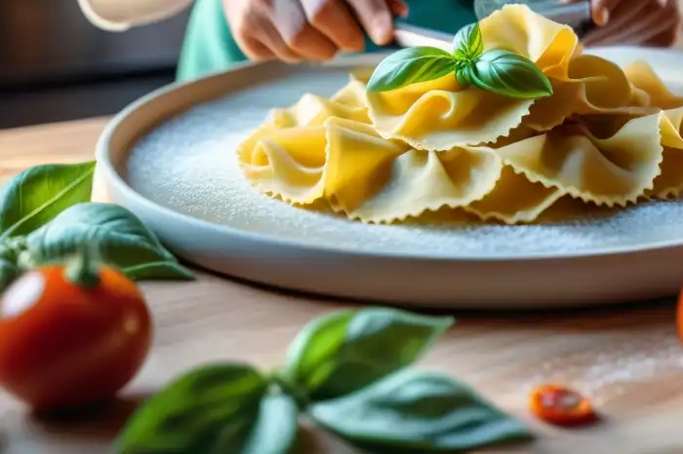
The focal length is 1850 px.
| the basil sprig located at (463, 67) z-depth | 75.3 cm |
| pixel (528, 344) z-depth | 63.5 cm |
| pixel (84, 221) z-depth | 66.4 cm |
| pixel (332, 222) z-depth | 71.1 cm |
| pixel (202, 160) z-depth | 78.5 cm |
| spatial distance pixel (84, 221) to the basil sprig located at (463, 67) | 17.1 cm |
